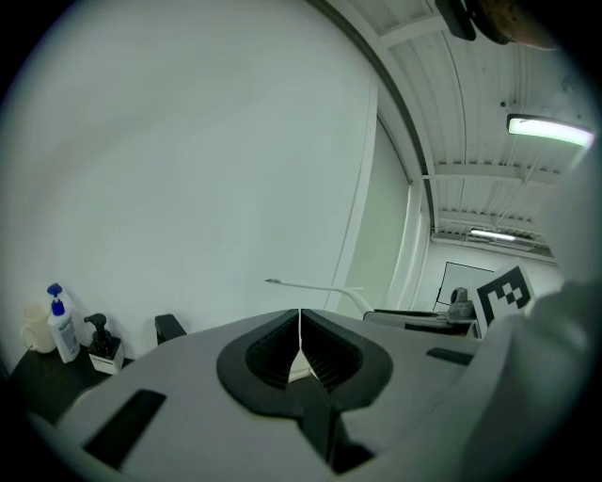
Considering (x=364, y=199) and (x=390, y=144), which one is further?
(x=390, y=144)

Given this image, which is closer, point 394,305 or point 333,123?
point 333,123

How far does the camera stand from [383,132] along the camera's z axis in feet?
3.38

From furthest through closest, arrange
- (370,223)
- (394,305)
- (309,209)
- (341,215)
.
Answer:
1. (394,305)
2. (370,223)
3. (341,215)
4. (309,209)

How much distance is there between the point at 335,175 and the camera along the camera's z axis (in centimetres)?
46.5

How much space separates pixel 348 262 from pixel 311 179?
36.3cm

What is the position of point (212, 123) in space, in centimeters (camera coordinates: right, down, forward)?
(-18.8, -24.9, 22.2)

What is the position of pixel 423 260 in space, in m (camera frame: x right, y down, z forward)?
(2.776, 0.449, 2.598)

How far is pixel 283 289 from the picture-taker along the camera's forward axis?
398mm

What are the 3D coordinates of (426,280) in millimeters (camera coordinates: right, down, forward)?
(3487, 1100, 3096)

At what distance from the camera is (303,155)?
1.228 feet

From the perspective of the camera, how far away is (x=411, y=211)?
160.6 centimetres

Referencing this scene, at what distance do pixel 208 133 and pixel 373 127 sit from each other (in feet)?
2.65

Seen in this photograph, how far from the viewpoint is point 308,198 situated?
409mm

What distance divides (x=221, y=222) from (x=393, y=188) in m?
1.55

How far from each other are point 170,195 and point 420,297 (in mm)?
4851

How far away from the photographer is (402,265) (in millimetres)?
1541

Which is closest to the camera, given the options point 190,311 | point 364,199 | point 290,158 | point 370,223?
point 190,311

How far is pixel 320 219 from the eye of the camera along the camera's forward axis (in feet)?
1.47

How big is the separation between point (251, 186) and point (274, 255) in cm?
17.9

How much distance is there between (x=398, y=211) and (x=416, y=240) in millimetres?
575

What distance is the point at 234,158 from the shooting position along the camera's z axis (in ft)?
0.88

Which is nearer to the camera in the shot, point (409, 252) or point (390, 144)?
point (390, 144)
